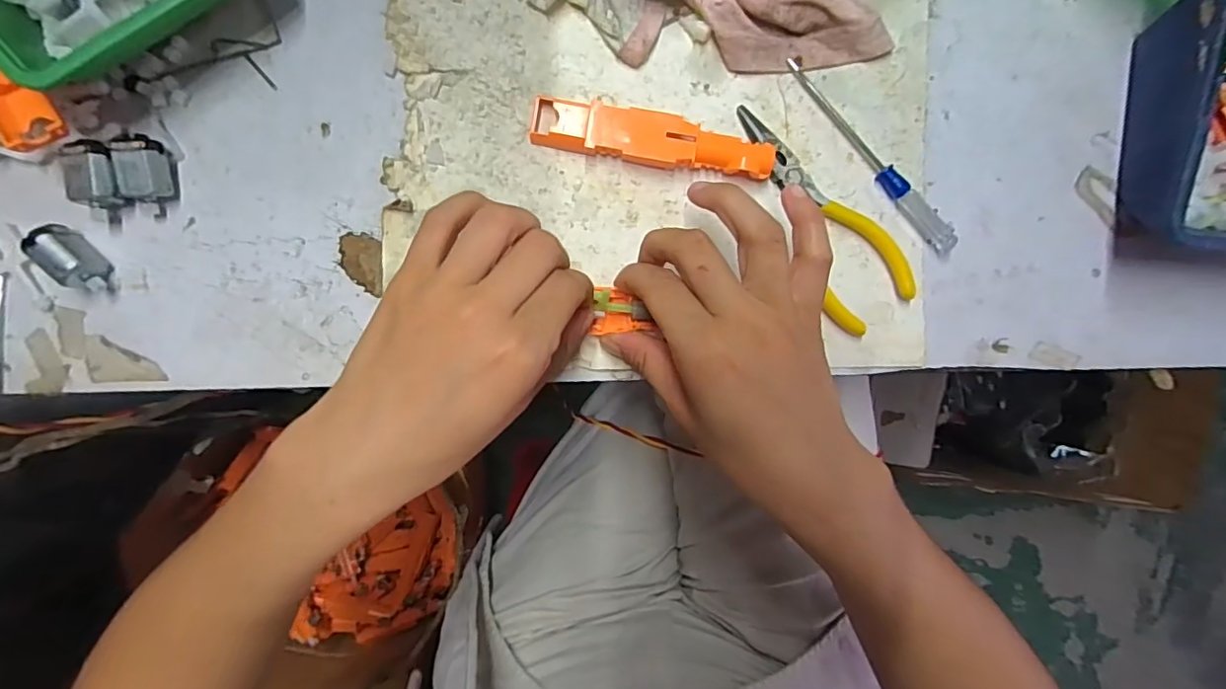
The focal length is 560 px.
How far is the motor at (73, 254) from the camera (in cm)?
25.2
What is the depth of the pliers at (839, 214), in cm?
28.7
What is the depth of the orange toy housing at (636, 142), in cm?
27.6
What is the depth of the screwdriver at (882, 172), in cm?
28.8
